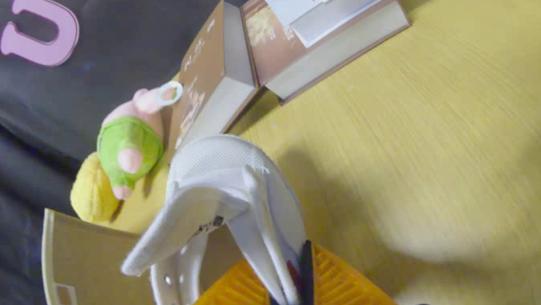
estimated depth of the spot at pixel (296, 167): 0.239 m
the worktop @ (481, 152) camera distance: 0.134 m
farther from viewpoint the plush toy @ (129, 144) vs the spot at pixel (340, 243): the plush toy @ (129, 144)
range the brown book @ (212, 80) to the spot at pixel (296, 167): 0.139 m
